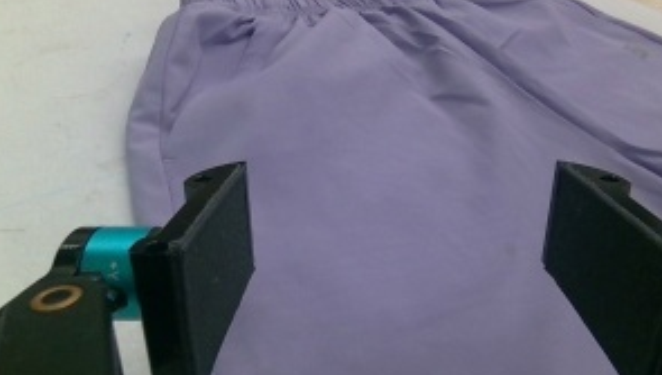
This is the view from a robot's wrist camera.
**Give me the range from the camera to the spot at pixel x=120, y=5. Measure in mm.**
~314 mm

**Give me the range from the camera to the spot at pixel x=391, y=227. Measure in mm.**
~192 mm

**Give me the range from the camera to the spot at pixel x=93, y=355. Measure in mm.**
~55 mm

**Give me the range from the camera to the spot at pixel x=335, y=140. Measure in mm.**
~231 mm

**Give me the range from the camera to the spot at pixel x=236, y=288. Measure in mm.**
~97 mm

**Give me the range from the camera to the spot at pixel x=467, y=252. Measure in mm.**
~186 mm

